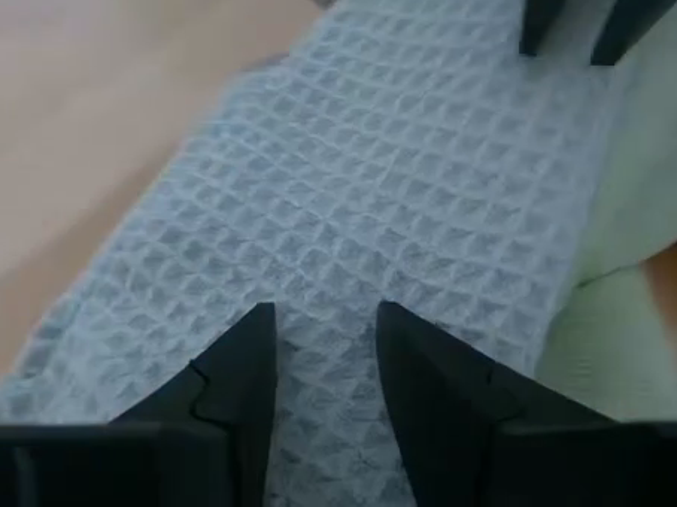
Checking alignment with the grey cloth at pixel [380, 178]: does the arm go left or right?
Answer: Right
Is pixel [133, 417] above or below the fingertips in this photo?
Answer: Below
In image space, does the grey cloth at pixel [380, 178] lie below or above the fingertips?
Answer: Above
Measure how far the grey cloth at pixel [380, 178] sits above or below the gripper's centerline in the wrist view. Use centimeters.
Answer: Up: 2.8 cm
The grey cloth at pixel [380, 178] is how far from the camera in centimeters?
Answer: Approximately 12.5 cm
